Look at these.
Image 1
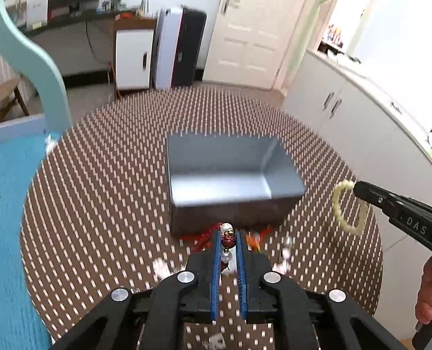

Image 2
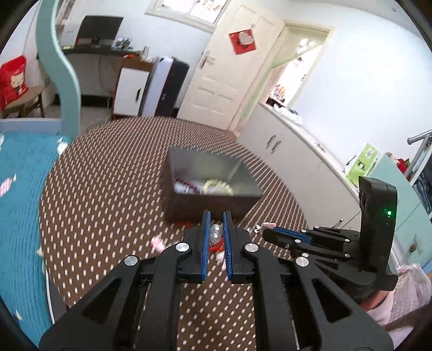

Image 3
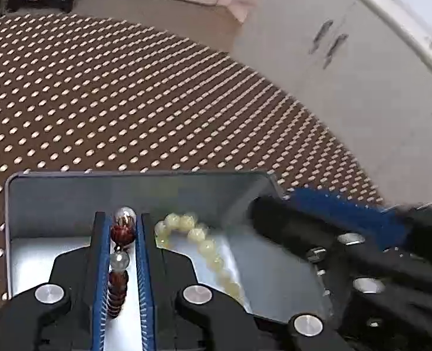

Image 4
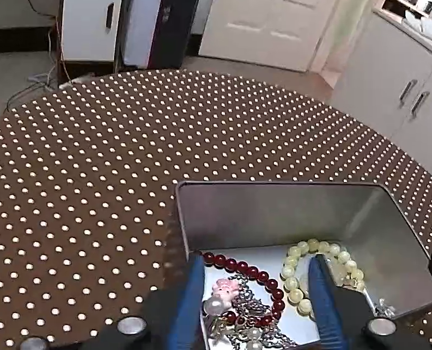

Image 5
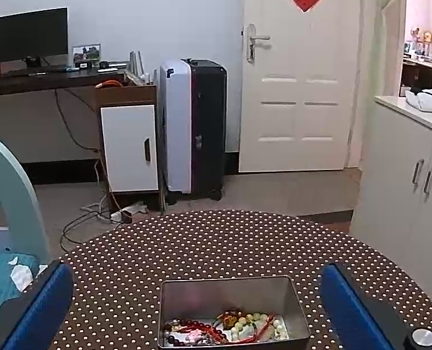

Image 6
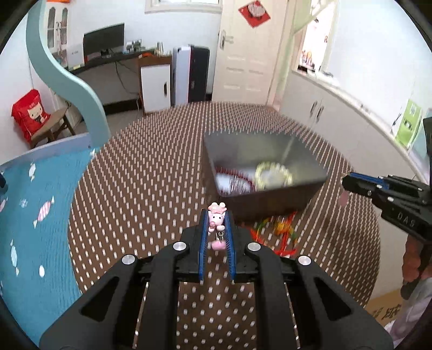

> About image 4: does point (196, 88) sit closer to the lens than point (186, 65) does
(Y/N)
Y
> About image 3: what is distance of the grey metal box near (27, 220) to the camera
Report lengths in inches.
About 6.7 inches.
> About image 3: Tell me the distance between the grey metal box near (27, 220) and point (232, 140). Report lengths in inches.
That's roughly 7.9 inches.
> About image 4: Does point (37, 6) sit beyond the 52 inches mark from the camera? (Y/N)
Y
